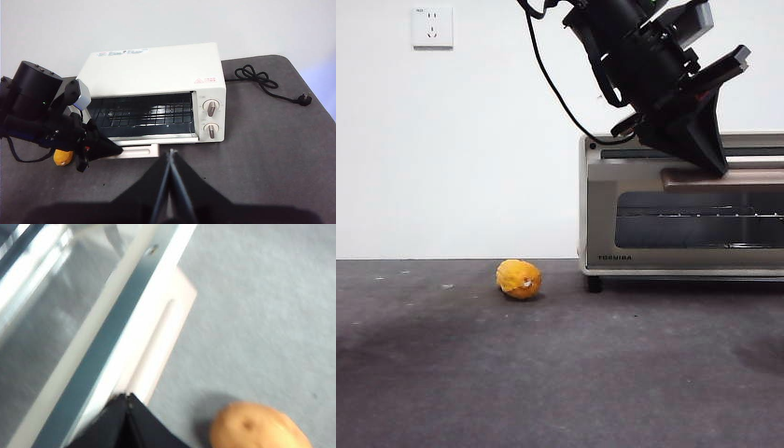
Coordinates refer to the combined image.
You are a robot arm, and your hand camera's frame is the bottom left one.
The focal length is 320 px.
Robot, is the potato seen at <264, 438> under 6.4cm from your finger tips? No
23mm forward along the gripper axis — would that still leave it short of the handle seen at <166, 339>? Yes
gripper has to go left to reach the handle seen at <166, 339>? No
